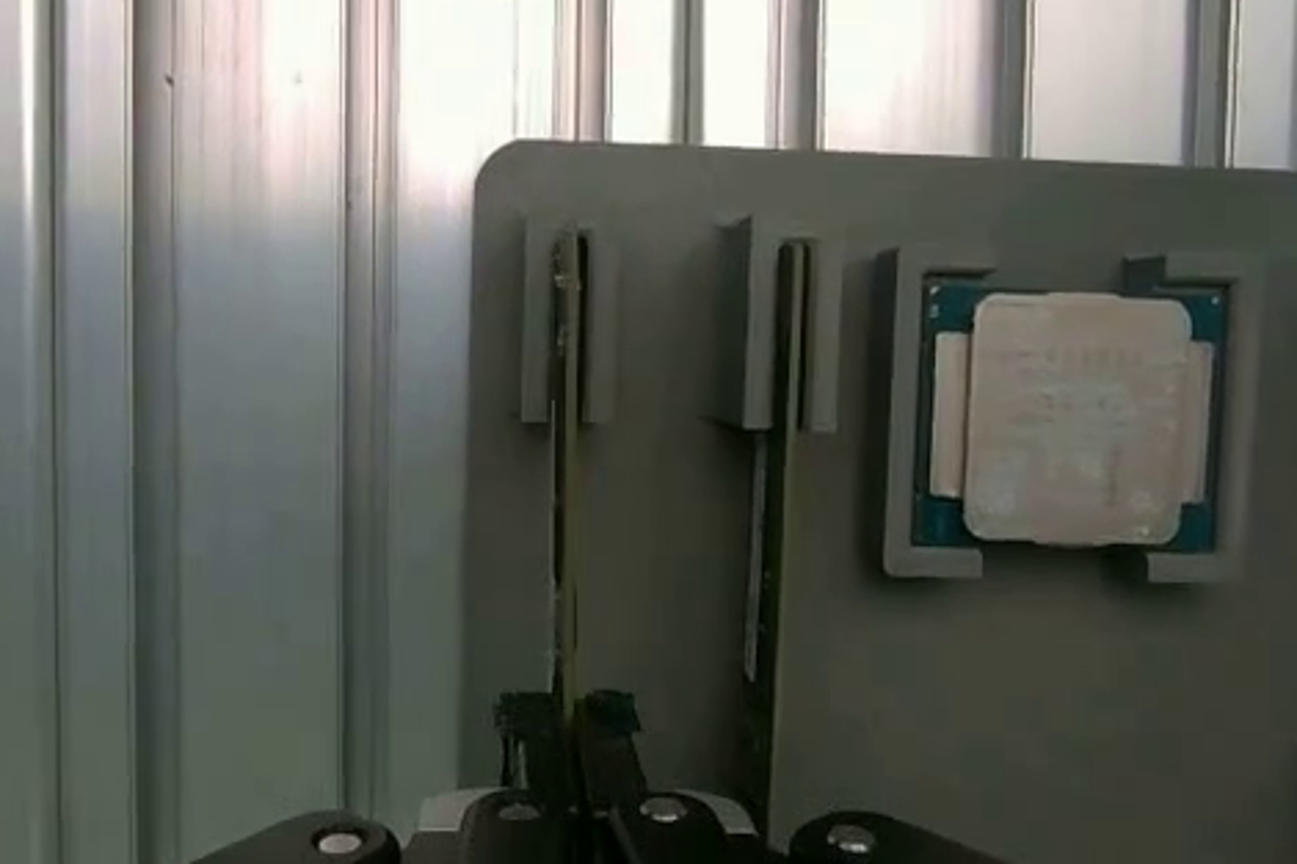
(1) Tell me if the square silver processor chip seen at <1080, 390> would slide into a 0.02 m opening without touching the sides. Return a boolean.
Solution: False
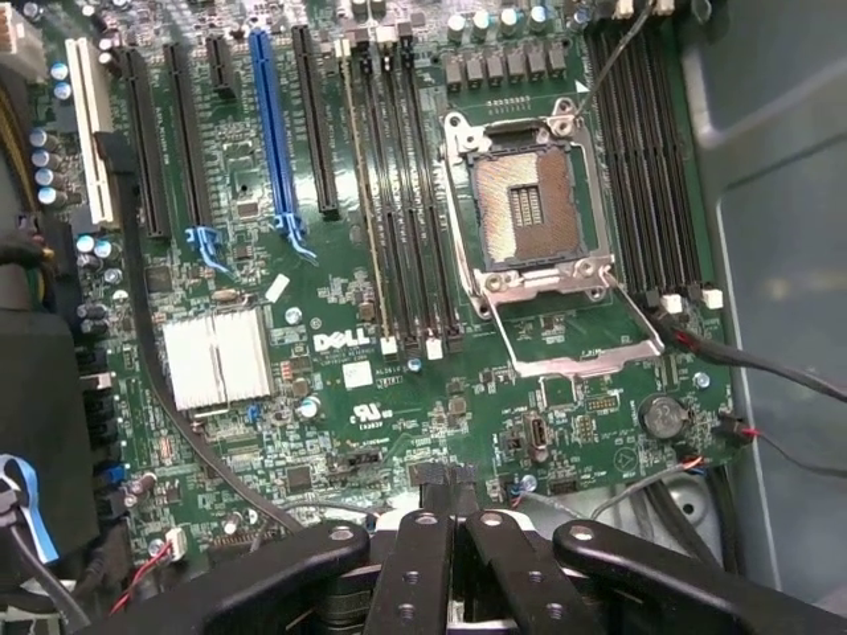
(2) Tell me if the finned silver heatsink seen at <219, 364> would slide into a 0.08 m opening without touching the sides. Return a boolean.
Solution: True
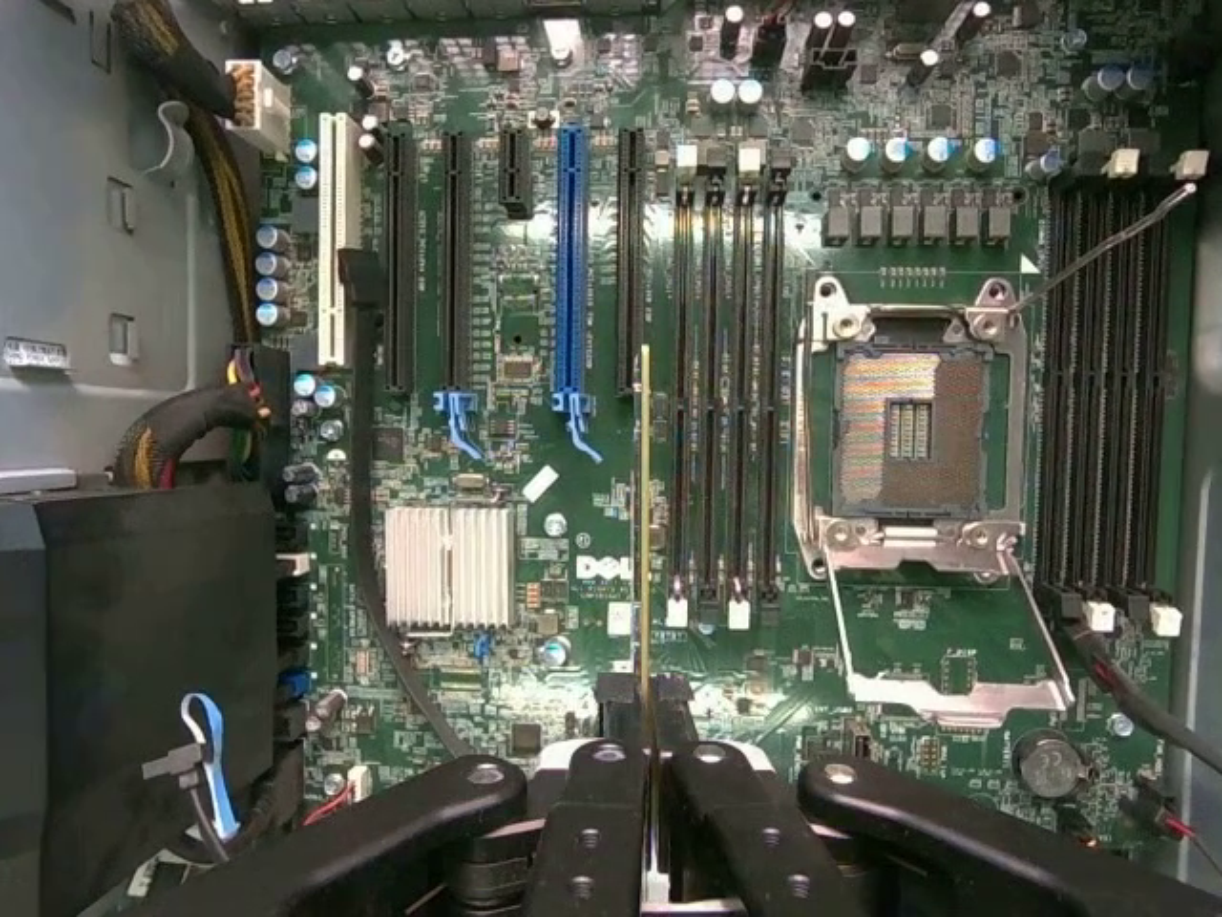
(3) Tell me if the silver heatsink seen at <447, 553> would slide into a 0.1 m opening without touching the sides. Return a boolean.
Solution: True
